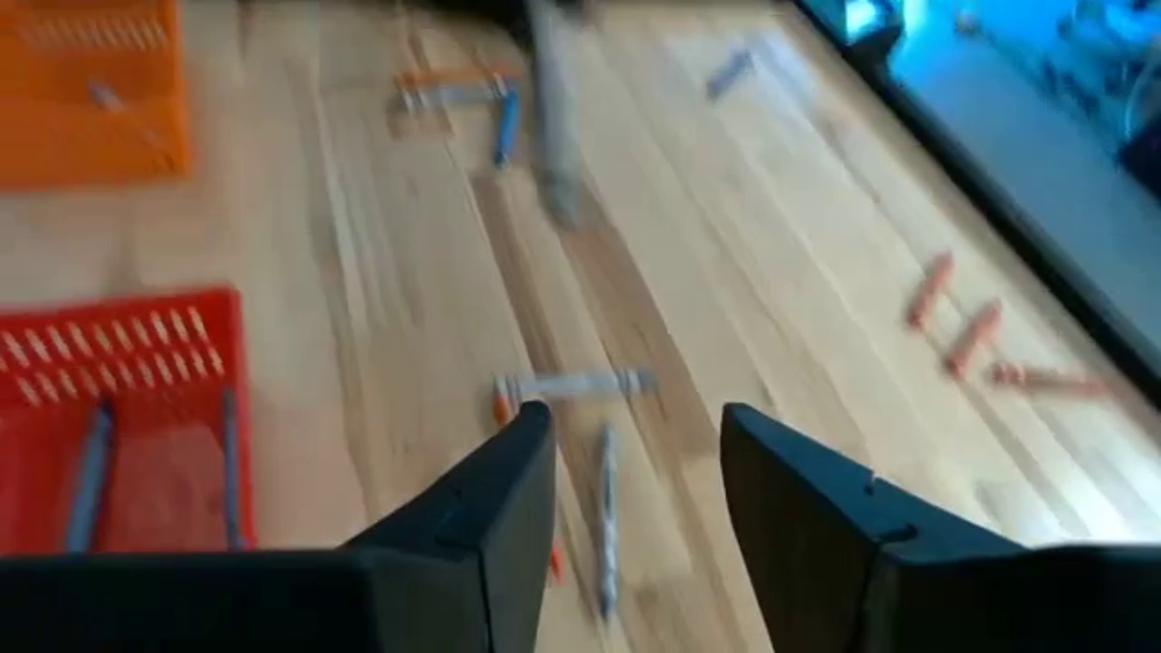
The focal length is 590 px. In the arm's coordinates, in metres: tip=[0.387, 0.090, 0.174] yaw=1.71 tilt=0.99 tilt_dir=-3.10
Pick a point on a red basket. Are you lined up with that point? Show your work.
Red basket: pixel (138, 360)
Where the gripper would land if it went straight down: (549, 610)
Error right in the image ≈ -0.192 m
Error up in the image ≈ 0.088 m
Image right, in the arm's axes = (cos(yaw), sin(yaw)) = (cos(1.71), sin(1.71)) = (-0.139, 0.990)
Image up, in the arm's axes = (-sin(yaw), cos(yaw)) = (-0.990, -0.139)
Move = error right · image right + error up · image up = -0.192 · (-0.139, 0.990) + 0.088 · (-0.990, -0.139) = (-0.060, -0.202) m
Goal = tip + move = (0.387, 0.090) + (-0.060, -0.202) = (0.327, -0.112) m
Distance to move = √((-0.060)² + (-0.202)²) = 0.211 m
Lined up (within 0.02 m)? 0.211 ≥ 0.02, so no
